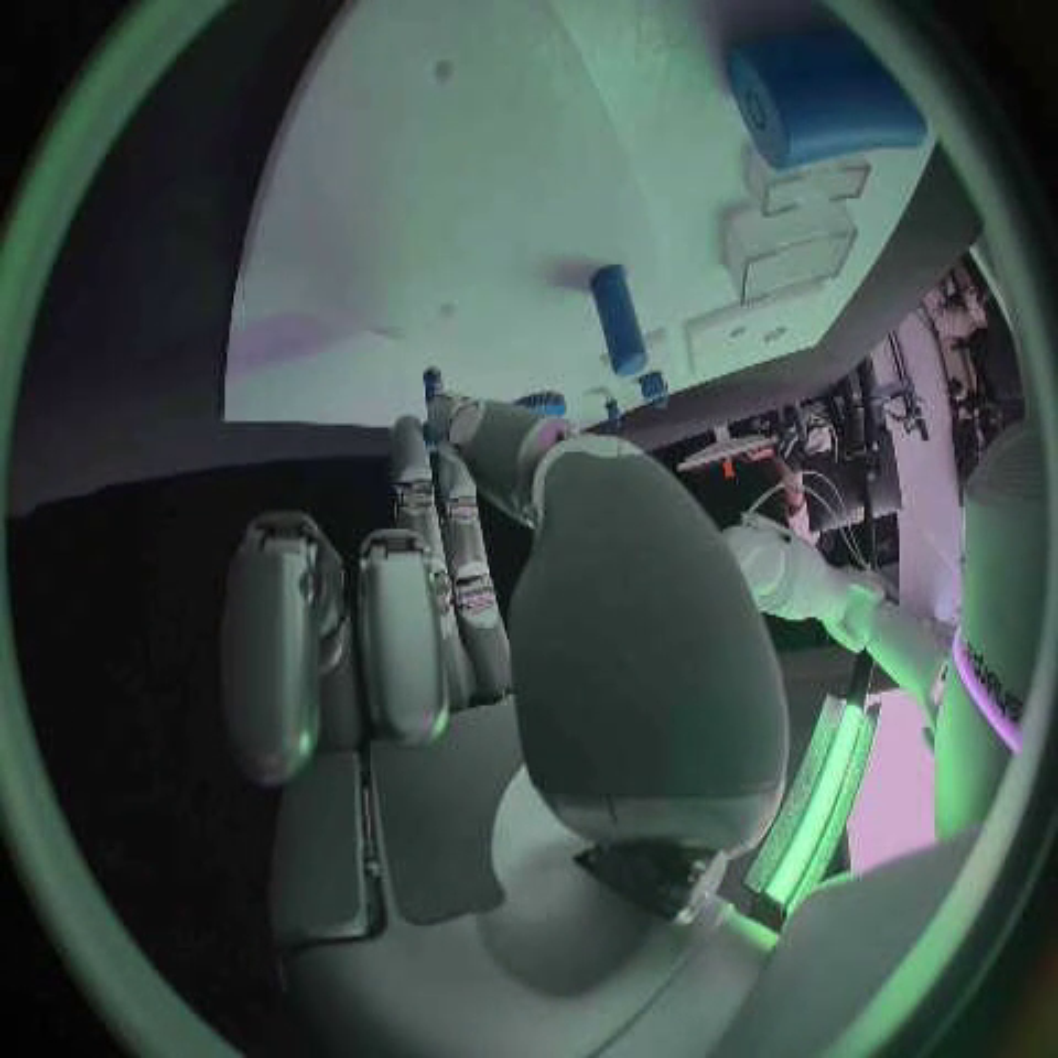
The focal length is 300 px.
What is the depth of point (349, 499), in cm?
27.1
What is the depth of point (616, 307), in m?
0.11
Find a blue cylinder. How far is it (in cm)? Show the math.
Pixel: (627, 347)
Endpoints: (606, 268), (633, 375)
Span in pixels = √((633 - 606)² + (375 - 268)²) = 110 px
Actual span ≈ 4.3 cm
Depth = focal length × actual span / span in pixels = 300 × 4.3 / 110 = 11.7 cm
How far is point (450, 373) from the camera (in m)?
0.18
